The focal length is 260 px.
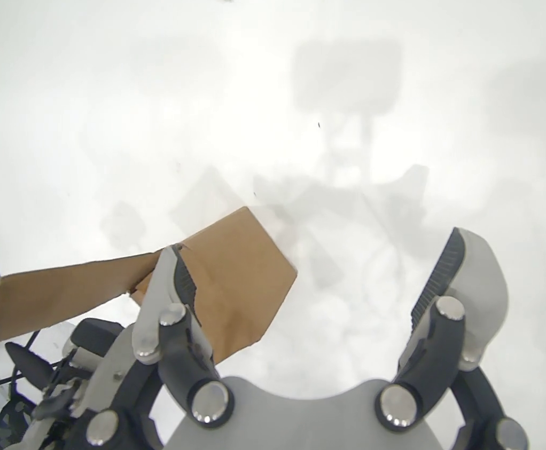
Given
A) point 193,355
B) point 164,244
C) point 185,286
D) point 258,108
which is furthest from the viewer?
point 164,244

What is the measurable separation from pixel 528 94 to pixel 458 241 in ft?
0.367

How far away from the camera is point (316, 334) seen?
0.238 meters

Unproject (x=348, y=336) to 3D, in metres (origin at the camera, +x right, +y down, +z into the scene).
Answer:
(0.071, 0.101, 0.224)

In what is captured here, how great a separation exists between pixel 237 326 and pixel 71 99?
0.260 meters

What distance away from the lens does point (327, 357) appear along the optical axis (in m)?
0.244

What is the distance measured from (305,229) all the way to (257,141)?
76 mm

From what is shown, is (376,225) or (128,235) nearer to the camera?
(376,225)

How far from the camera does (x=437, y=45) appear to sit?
0.424ft

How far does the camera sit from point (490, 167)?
0.139m

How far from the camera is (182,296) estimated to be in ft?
0.325

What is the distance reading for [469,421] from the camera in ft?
0.209

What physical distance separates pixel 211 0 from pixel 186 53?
0.037 metres

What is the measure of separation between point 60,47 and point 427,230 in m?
0.343

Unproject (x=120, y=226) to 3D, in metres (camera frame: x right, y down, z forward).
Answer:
(-0.160, 0.001, 0.284)

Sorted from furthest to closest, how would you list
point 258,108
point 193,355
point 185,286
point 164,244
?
point 164,244 → point 258,108 → point 185,286 → point 193,355

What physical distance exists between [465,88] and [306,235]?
136 millimetres

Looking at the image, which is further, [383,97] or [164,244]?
[164,244]

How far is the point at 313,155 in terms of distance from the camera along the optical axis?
17.8cm

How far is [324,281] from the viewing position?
0.212 metres

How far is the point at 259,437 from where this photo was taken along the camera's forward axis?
52mm

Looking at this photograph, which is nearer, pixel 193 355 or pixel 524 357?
pixel 193 355

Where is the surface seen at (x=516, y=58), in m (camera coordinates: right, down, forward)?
(0.128, -0.089, 0.117)
